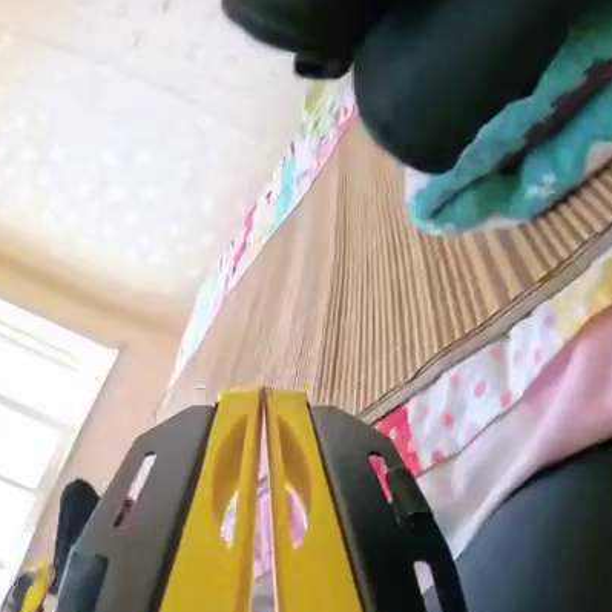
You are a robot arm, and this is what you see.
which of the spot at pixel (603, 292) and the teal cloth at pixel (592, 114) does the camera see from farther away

Farther: the teal cloth at pixel (592, 114)

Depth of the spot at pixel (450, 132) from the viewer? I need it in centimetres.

About 15.5 cm from the camera.

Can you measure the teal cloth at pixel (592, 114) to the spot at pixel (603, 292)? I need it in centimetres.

The distance is about 9.4 cm.

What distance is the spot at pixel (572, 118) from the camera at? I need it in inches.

The spot at pixel (572, 118) sits about 7.5 in away.

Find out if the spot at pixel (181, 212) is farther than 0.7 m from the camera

yes

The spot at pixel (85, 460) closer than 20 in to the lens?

no

